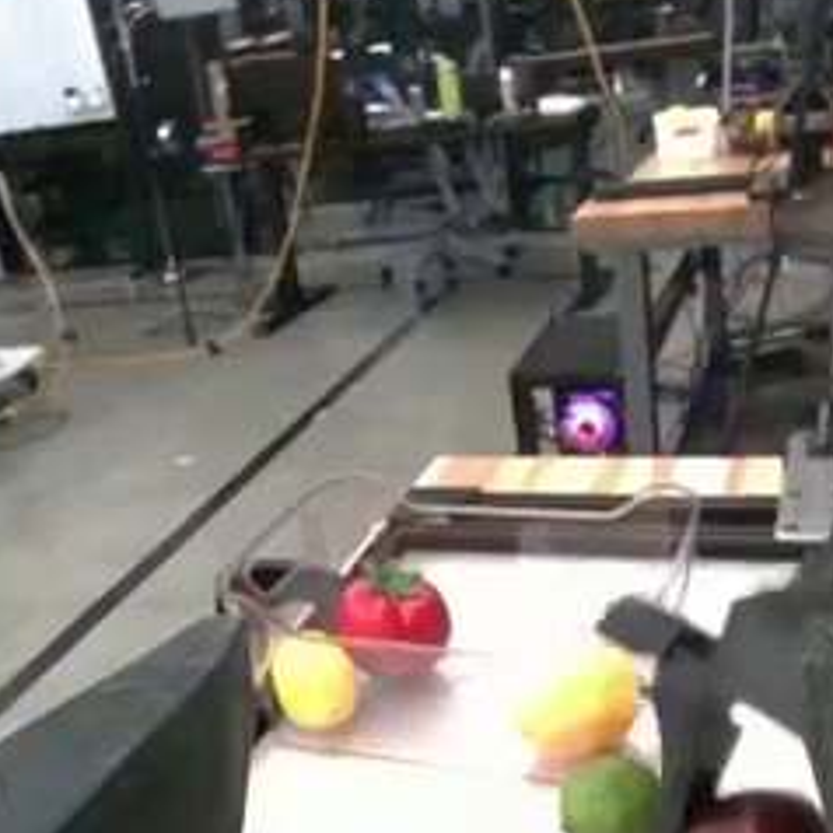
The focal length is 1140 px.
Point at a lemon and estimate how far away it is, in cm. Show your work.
Location: (313, 670)
Opposite edges: (315, 638), (315, 729)
Size in pixels = 729 - 638 = 91 px
Actual size ≈ 5.3 cm
Distance = focal length × actual size / size in pixels = 1140 × 5.3 / 91 = 66.4 cm
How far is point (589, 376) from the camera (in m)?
2.312
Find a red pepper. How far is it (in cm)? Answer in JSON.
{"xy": [390, 603], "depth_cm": 69.2}
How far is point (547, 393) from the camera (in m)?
2.362
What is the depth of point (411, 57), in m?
4.373
